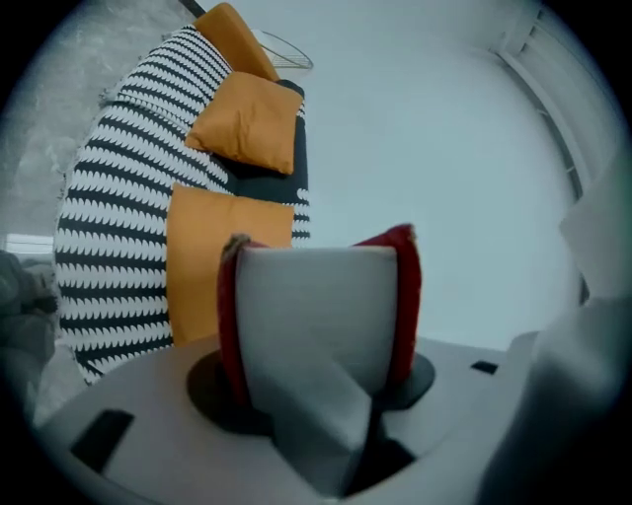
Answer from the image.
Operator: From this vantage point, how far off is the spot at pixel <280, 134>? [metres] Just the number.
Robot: 0.431
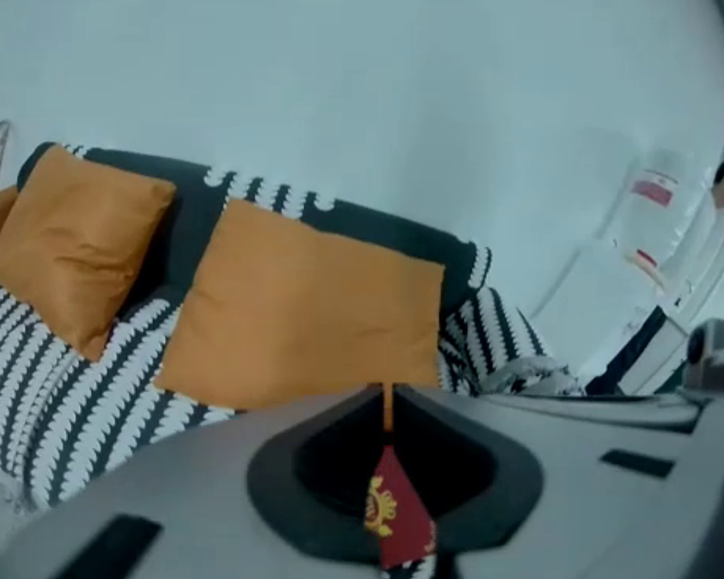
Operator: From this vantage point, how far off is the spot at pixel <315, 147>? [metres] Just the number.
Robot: 0.486
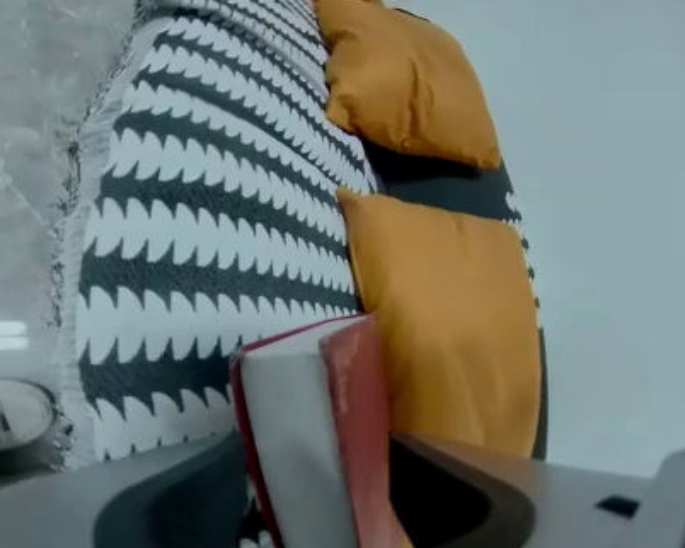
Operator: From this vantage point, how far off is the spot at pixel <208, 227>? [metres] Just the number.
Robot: 0.177
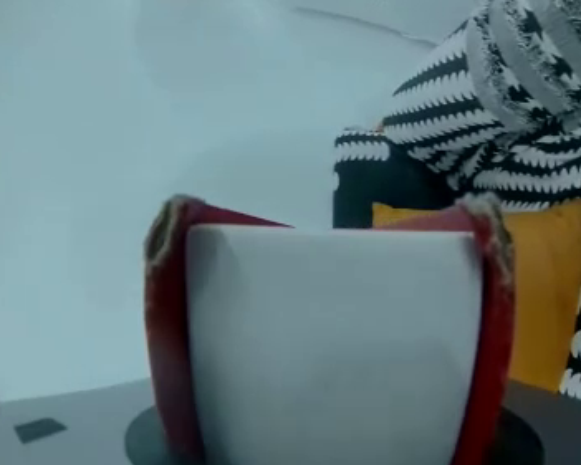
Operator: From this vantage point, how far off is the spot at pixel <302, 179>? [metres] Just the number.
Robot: 0.574
